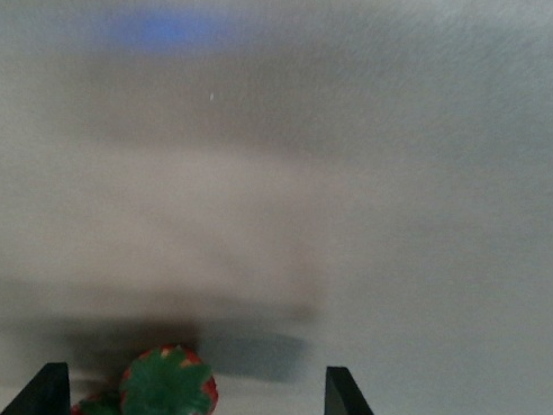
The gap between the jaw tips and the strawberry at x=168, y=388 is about 3.2 centimeters.
